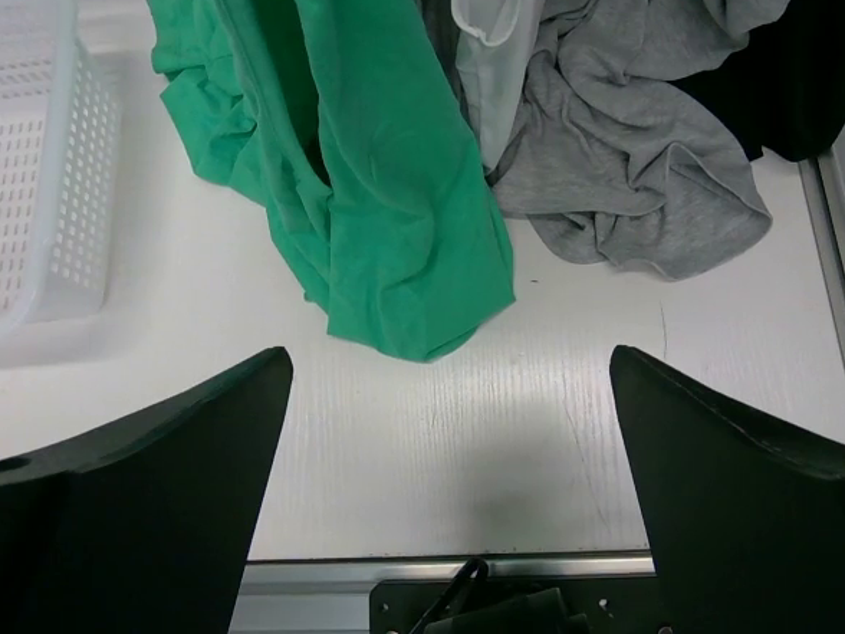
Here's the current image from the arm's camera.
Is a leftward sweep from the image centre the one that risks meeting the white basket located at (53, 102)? yes
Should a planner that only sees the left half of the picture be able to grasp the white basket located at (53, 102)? yes
